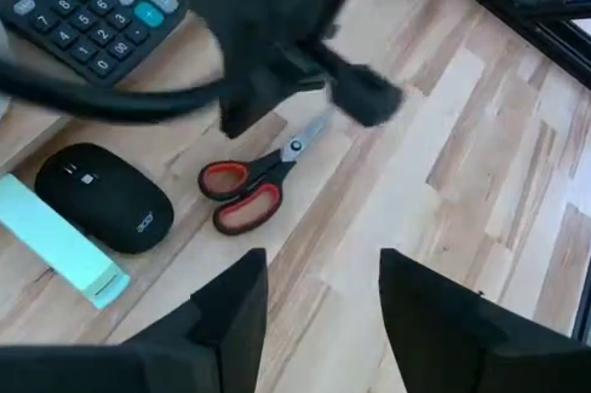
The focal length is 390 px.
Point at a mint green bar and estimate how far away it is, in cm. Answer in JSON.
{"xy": [55, 240], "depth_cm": 28.6}
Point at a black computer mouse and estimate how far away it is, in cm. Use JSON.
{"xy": [107, 196], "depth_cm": 32.6}
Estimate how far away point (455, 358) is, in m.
0.066
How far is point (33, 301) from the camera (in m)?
0.306
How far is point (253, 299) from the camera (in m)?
0.081
